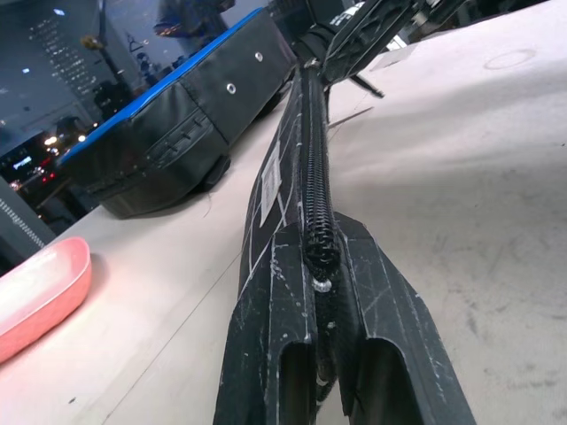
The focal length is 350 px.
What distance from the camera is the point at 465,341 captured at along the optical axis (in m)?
0.142

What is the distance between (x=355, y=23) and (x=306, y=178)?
0.136 meters

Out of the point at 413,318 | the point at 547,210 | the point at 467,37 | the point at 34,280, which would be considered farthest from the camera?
the point at 467,37

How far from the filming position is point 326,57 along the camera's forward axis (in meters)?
0.193

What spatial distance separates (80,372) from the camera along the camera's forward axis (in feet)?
0.777

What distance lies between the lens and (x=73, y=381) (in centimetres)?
23.2

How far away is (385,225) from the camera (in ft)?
0.733

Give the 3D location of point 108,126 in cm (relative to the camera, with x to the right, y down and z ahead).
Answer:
(-18.8, -9.4, 36.7)

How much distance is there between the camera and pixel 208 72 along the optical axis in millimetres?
412

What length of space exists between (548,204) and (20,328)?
36.9cm

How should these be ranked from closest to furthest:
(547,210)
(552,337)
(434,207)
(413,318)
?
(413,318) < (552,337) < (547,210) < (434,207)

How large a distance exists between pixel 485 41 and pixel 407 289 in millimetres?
502

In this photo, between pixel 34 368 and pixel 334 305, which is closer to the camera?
pixel 334 305

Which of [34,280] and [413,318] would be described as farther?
[34,280]

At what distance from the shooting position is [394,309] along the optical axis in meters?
0.062

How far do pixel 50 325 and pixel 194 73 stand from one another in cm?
29.0

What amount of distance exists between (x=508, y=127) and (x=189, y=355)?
10.68 inches

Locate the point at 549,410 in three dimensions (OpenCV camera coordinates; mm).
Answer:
(86, 64, 112)

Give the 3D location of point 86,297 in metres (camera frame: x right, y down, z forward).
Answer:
(-0.189, 0.079, 0.328)

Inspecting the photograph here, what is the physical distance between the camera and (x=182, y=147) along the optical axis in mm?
371

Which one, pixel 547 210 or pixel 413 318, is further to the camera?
pixel 547 210

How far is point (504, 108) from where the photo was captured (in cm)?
28.2

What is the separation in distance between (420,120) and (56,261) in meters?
0.397
